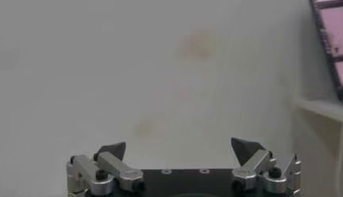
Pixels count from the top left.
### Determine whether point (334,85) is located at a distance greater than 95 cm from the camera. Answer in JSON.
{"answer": false}

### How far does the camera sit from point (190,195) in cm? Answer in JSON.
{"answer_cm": 14.3}

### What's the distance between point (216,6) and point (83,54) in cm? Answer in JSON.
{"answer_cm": 34.0}

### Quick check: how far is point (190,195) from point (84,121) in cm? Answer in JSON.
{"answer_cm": 54.5}

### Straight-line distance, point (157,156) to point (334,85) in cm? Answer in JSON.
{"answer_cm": 43.5}

